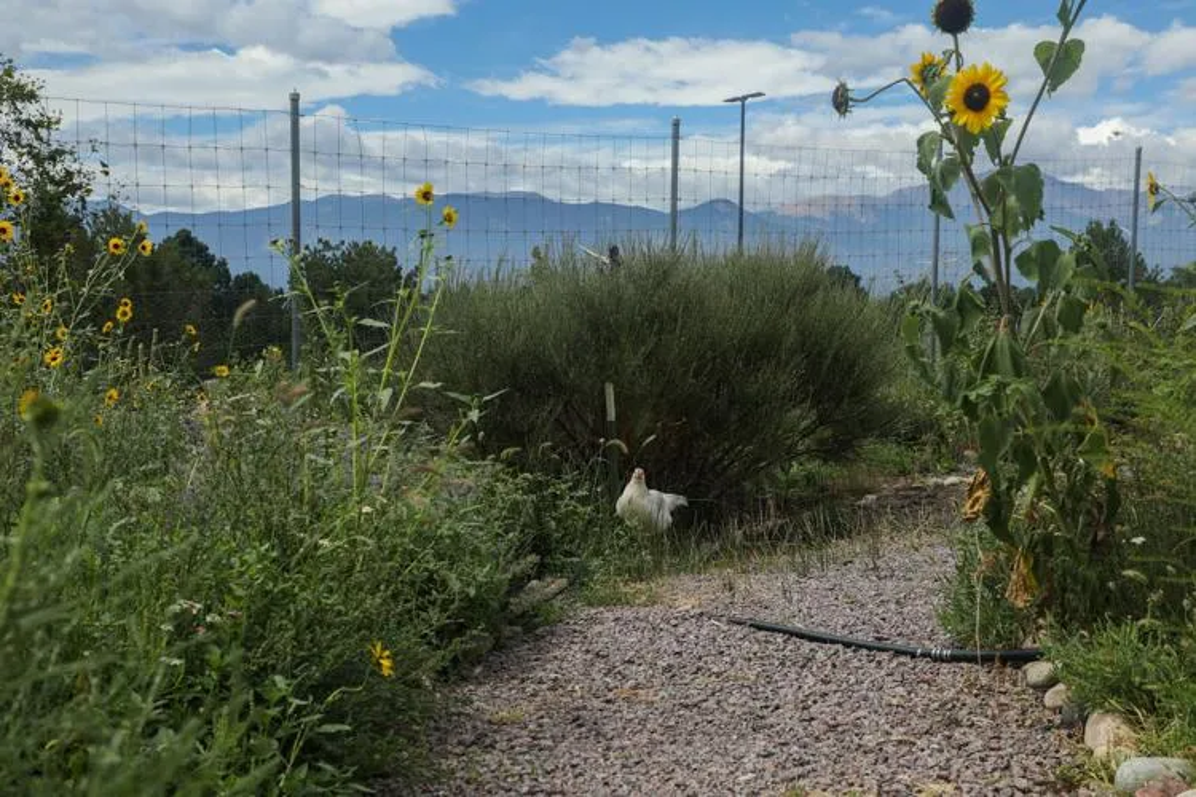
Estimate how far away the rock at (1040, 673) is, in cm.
328.5
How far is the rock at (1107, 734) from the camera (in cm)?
288.9
